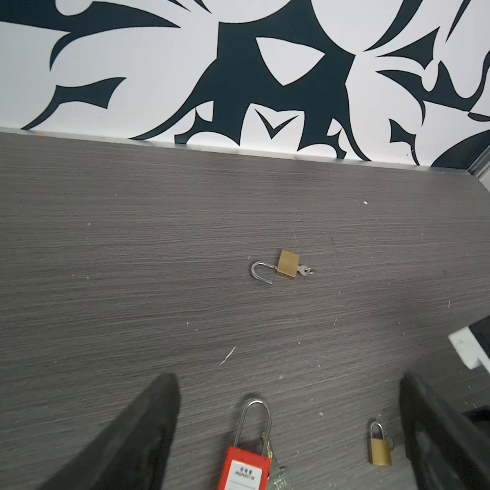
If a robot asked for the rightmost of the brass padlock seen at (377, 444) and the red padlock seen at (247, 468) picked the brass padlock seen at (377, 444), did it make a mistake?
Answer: no
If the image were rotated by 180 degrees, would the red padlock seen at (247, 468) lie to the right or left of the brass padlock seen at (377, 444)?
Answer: right
